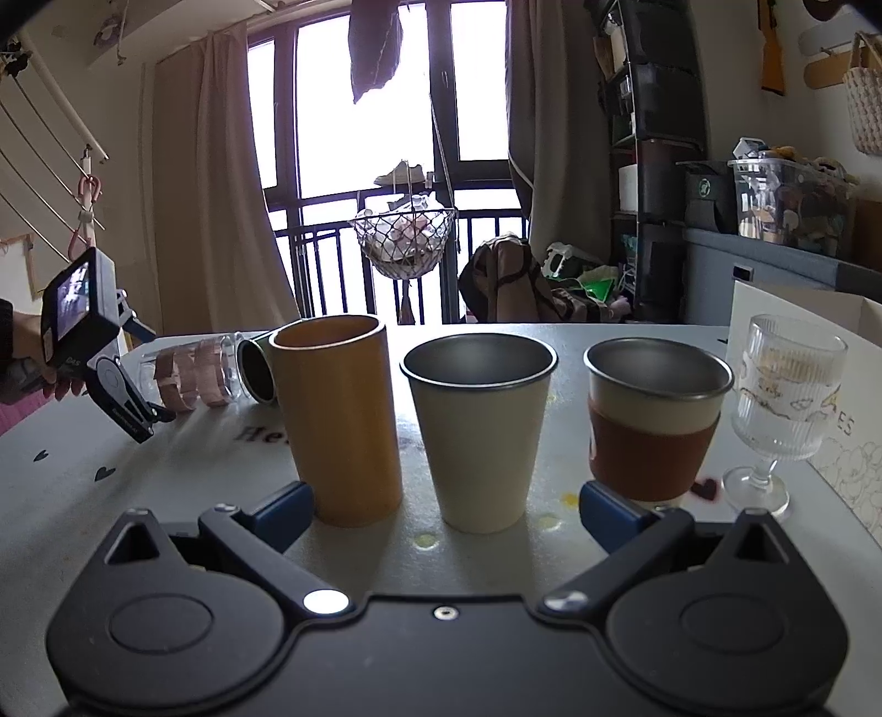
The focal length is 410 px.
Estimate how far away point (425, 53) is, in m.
1.62
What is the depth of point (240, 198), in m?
1.83
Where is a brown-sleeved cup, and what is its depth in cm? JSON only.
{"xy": [654, 419], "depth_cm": 17.7}
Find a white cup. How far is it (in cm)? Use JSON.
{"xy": [480, 431], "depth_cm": 19.9}
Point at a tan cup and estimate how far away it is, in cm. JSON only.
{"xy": [339, 419], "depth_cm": 21.7}
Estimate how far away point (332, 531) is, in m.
0.24
